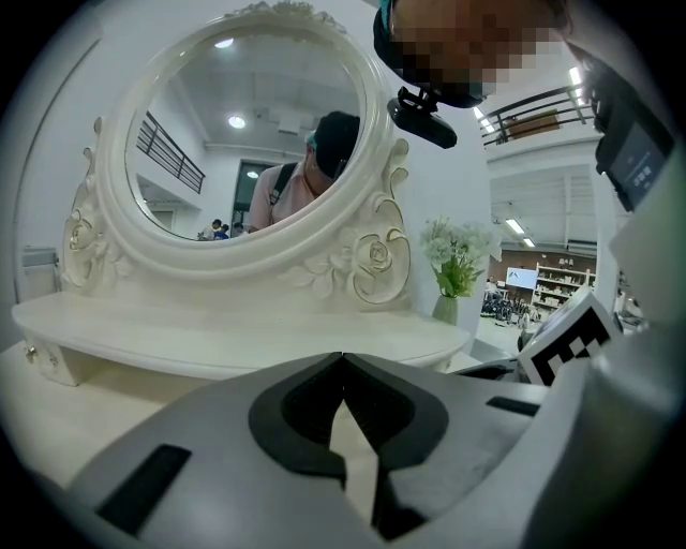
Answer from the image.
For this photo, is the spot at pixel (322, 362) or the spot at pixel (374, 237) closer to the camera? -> the spot at pixel (322, 362)
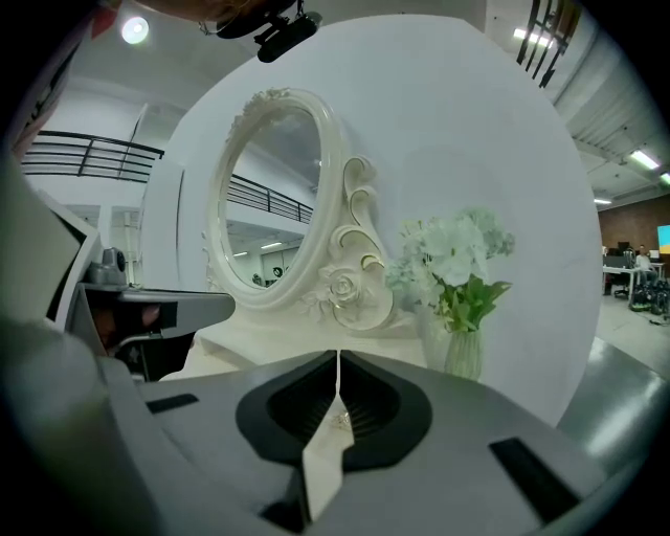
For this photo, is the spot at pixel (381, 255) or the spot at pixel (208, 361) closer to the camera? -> the spot at pixel (381, 255)
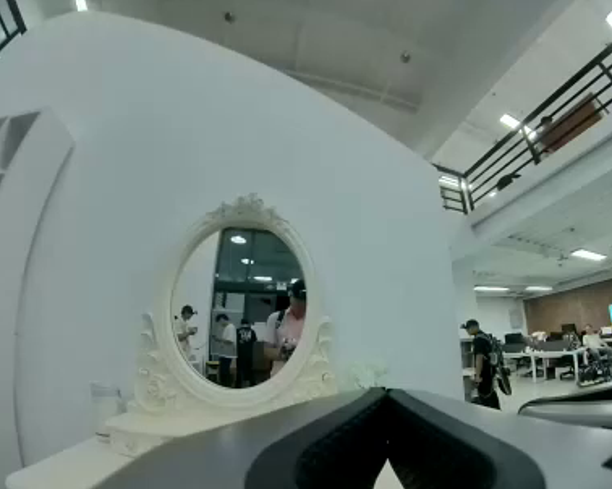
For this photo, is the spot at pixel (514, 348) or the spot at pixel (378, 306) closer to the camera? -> the spot at pixel (378, 306)
